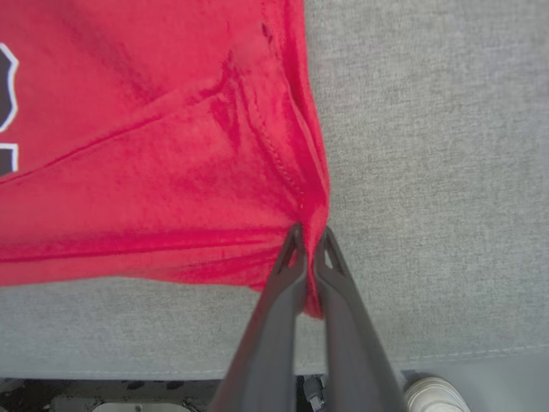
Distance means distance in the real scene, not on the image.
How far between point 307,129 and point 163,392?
0.151 meters

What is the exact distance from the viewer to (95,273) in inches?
5.41

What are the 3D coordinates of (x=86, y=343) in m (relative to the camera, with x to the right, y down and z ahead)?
(-0.096, 0.070, 0.149)

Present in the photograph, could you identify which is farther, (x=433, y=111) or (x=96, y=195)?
(x=96, y=195)

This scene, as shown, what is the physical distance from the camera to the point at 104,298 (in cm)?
14.3

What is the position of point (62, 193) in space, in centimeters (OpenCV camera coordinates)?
(-9.6, -0.6, 13.3)

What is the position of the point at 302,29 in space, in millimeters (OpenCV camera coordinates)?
(11, -71, 110)

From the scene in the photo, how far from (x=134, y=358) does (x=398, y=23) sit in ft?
0.650

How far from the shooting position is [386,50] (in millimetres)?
111

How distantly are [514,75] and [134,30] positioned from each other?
16.0 cm

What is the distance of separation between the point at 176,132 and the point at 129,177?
29mm

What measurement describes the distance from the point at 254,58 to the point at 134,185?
74 millimetres

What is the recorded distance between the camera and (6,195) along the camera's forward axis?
0.136 m

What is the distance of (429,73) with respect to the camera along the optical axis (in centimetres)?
10.9

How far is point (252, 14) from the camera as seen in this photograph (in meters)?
0.114

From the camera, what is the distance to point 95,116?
0.128m

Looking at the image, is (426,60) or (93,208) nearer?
(426,60)

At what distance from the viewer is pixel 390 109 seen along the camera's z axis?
0.112 meters

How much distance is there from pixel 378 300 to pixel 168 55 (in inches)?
5.50

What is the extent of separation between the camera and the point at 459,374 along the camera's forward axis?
0.123 m

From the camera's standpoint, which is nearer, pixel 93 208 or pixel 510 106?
pixel 510 106
